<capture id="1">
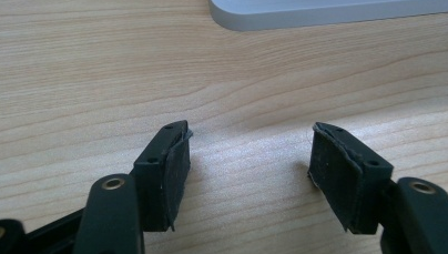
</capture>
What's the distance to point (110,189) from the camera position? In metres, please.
It's about 0.063 m away.
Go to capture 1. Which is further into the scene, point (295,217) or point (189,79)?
Point (189,79) sits farther back.
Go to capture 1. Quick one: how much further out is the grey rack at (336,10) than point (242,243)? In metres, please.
Approximately 0.059 m.
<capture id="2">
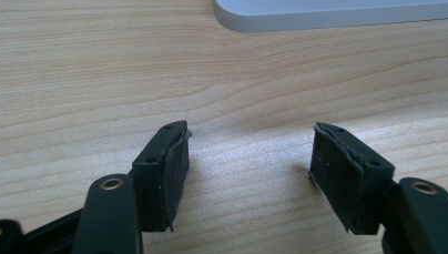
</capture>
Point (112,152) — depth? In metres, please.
Depth: 0.113 m.
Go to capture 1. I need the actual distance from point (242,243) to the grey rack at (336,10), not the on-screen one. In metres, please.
It comes to 0.149 m.
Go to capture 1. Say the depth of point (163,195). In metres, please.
Its depth is about 0.069 m.
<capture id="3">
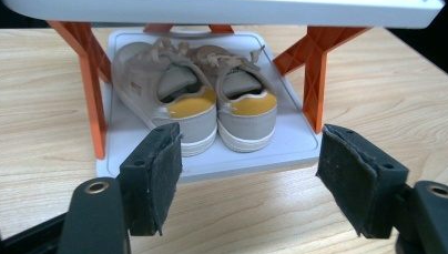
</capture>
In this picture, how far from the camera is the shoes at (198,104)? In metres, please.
It's about 0.205 m away.
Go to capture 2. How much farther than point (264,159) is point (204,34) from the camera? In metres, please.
Around 0.043 m, I think.
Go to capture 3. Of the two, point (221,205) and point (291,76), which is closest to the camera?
Point (221,205) is nearer.
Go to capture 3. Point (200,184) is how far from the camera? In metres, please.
0.235 m or so.
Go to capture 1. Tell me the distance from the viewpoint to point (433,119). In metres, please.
That's 0.121 m.
